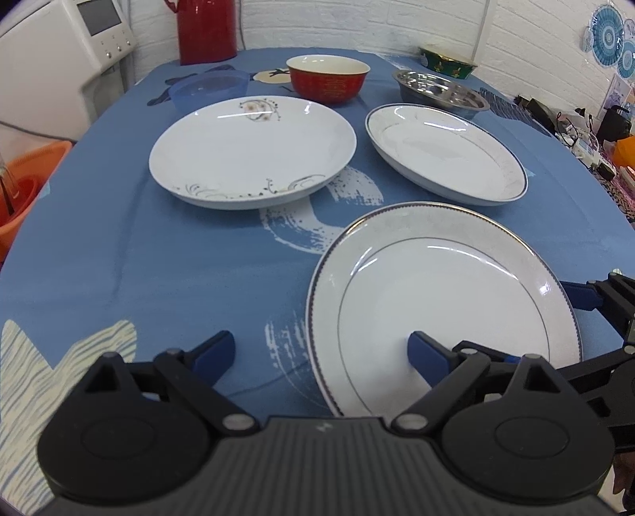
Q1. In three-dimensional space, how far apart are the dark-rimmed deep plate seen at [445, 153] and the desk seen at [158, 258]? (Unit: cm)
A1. ~29.2 cm

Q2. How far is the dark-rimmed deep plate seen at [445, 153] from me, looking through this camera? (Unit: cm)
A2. ~28.9 cm

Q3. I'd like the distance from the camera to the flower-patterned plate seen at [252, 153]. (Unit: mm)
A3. ~256 mm

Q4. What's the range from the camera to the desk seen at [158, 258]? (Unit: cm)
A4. ~18.2 cm

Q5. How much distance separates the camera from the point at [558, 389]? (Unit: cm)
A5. ~6.2 cm

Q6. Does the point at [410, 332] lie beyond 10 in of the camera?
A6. No

